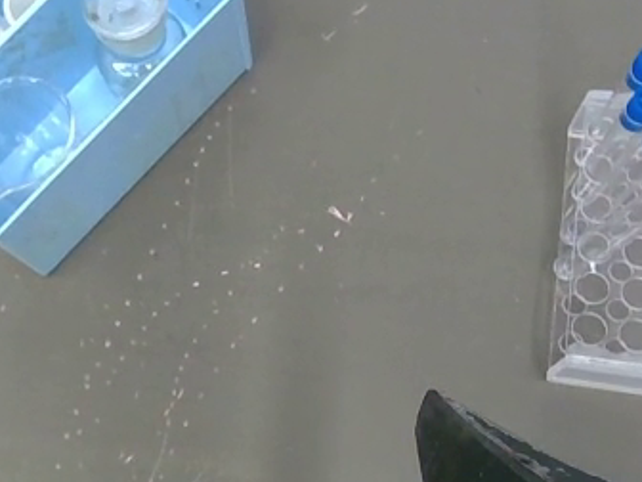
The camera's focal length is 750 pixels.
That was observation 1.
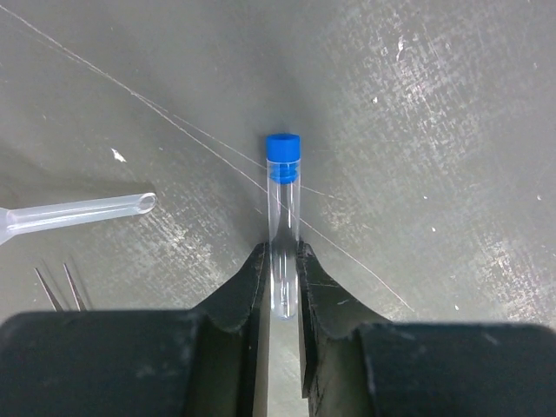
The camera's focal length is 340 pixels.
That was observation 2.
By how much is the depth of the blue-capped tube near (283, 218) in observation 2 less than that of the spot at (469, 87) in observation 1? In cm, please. 27.8
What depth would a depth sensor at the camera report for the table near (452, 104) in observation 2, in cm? 13.0
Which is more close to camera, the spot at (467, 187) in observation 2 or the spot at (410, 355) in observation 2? spot at (410, 355) in observation 2
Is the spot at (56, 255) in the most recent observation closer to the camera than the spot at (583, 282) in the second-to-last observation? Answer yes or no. yes
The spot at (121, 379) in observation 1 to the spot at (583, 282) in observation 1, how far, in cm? 23.1
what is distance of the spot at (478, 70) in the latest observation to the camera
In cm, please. 12.5
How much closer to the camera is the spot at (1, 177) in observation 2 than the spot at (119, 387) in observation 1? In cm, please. 23.4
